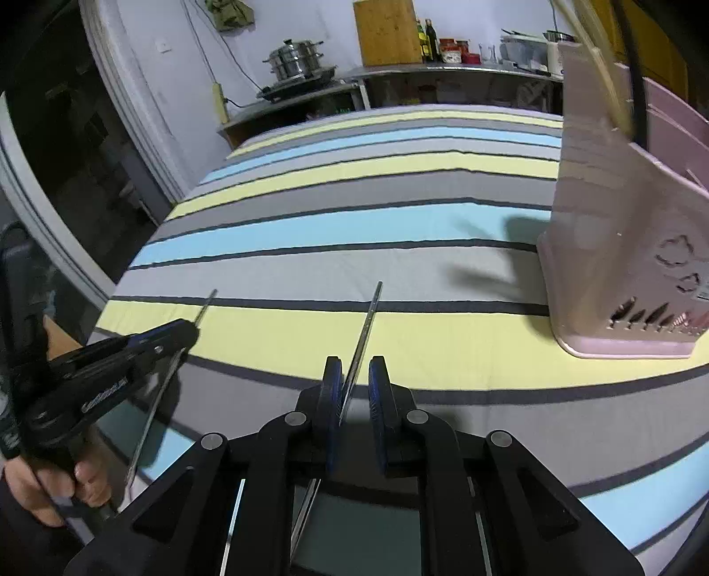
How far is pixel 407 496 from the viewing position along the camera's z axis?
0.312 feet

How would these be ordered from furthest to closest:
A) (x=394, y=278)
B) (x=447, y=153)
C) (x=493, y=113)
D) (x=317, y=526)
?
(x=493, y=113) > (x=447, y=153) > (x=394, y=278) > (x=317, y=526)

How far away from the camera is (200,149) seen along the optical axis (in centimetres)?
102.3

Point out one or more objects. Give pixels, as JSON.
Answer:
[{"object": "pink holder", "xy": [621, 248]}]

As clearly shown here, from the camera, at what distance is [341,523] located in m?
0.093

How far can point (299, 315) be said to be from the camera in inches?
6.81

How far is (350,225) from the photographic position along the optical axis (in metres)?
0.216

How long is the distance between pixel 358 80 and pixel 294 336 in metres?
1.167

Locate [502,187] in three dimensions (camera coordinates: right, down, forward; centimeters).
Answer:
(13.6, -9.9, 20.5)

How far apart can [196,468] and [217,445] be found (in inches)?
0.43

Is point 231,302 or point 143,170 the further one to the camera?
point 143,170

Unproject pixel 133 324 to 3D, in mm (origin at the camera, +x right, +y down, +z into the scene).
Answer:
(-233, 29, 222)

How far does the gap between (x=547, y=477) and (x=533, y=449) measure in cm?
6.0

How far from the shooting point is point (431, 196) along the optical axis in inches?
8.50

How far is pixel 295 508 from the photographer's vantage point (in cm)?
10.1

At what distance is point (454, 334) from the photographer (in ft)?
0.452

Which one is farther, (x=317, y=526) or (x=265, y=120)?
(x=265, y=120)

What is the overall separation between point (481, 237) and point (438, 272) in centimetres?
4.7
